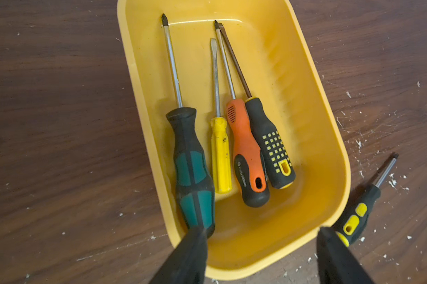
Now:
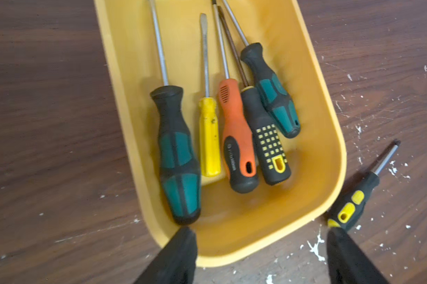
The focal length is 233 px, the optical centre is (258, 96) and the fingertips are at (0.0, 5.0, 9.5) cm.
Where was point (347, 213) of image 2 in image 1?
[352, 226]
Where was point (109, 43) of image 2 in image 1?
[135, 71]
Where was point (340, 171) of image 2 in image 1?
[346, 184]
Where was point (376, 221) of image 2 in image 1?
[379, 233]
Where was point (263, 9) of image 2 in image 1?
[268, 34]
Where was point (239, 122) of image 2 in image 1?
[248, 139]
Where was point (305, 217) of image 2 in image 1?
[314, 230]
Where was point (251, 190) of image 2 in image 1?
[262, 205]
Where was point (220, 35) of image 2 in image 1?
[226, 57]
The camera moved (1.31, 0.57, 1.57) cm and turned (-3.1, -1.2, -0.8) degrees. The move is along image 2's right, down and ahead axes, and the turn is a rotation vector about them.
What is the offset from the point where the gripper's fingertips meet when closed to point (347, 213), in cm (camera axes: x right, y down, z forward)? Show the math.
Same point in image 1: (352, 226)
Lens distortion: small
With the camera's turn undone = (352, 226) rotated by (3.1, 1.2, 0.8) degrees = (353, 212)
Parallax in x = 353 - 347 = 6 px, too small to triangulate
Depth ~ 24.3 cm
Right of the camera ~ 9.3 cm
Down from the camera ~ 11.3 cm
Offset = (right, down, depth) - fingertips = (9.3, 11.3, 24.3) - (0.0, 5.0, 9.5) = (9.3, 6.3, 14.8) cm
Is that point where the fingertips would close? no
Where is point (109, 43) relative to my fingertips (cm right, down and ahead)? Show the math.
Same point in image 1: (135, 71)
Lens distortion: small
With the camera's turn undone = (135, 71) rotated by (3.1, 1.2, 0.8) degrees = (141, 57)
Parallax in x = 141 - 109 = 32 px
Pixels from centre = 141 - 258 = -117 px
Depth = (focal length * move right - pixels from centre * move ahead) / parallax = (233 * 1.31 - (-117) * 1.57) / 32 = (305.23 - (-183.69)) / 32 = 488.92 / 32 = 15.3 cm
Right of the camera ~ -9.8 cm
Down from the camera ~ -3.3 cm
Offset = (right, down, depth) - fingertips = (-9.8, -3.3, 15.3) - (0.0, 5.0, 9.5) = (-9.8, -8.3, 5.8) cm
Is that point where the fingertips would close? no
